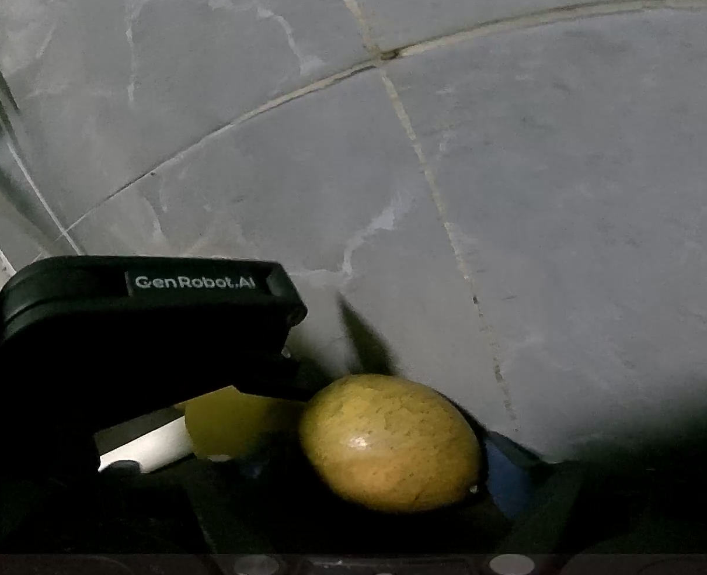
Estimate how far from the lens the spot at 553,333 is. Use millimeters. 86 millimeters
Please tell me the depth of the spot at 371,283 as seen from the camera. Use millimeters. 120 millimeters
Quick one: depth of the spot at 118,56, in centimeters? 12.5 centimeters
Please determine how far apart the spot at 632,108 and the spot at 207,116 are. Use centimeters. 10.9 centimeters
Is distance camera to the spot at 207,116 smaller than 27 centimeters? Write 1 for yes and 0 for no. 1
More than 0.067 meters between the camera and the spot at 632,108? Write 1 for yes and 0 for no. 0
